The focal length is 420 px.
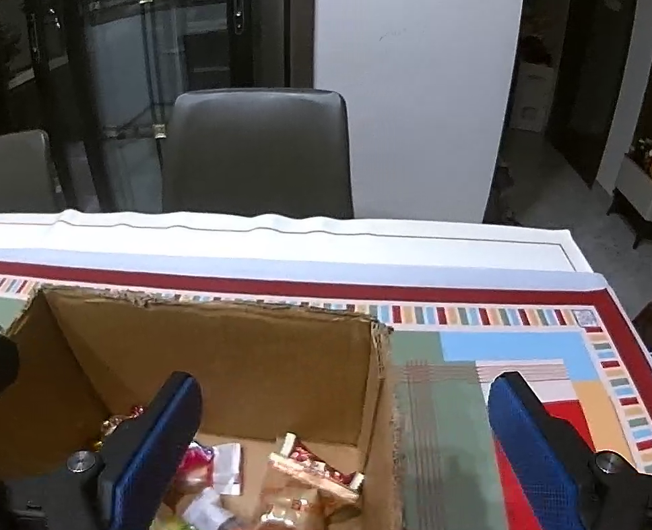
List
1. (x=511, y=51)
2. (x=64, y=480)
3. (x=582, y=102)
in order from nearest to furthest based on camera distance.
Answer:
(x=64, y=480)
(x=511, y=51)
(x=582, y=102)

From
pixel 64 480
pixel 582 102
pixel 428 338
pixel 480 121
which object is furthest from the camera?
pixel 582 102

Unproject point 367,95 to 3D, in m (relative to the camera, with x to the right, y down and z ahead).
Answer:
(0.119, -0.499, 1.154)

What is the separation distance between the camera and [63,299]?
9.43 inches

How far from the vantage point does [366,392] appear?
258mm

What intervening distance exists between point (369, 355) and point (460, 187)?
3.915 feet

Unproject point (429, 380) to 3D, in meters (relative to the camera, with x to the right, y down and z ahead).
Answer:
(0.095, 0.107, 0.366)

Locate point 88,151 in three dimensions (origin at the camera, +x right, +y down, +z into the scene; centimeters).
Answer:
(-95.2, -44.6, 142.4)

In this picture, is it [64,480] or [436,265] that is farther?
[436,265]

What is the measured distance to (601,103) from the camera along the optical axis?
2.117m

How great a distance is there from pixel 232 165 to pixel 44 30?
1.236 m

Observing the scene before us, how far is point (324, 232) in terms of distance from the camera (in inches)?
21.92

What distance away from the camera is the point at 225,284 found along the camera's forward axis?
0.473 metres

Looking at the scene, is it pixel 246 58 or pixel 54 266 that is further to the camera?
pixel 246 58

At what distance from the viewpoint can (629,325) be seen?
40.1cm

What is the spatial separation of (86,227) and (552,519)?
2.186 ft

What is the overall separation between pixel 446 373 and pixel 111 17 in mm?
1500

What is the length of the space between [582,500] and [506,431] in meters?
0.039

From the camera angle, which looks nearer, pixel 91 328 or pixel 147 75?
pixel 91 328

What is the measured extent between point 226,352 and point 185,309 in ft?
0.126

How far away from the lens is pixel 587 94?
7.588 feet

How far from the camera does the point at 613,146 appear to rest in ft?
6.540

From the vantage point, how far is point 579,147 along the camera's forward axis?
2.475m
